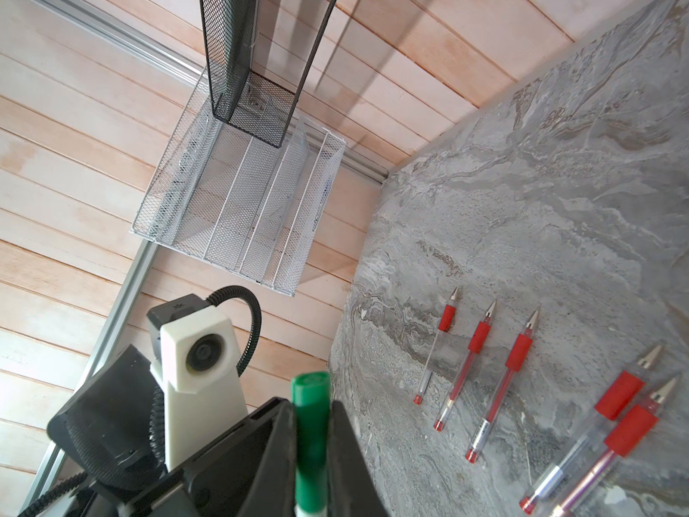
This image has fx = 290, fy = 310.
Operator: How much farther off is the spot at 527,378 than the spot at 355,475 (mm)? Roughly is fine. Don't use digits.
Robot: one hundred ninety-four millimetres
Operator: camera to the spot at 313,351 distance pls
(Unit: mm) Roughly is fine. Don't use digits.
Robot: six hundred seventy-eight millimetres
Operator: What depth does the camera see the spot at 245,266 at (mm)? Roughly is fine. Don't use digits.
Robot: five hundred eighty-seven millimetres
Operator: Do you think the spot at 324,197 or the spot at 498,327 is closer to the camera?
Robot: the spot at 498,327
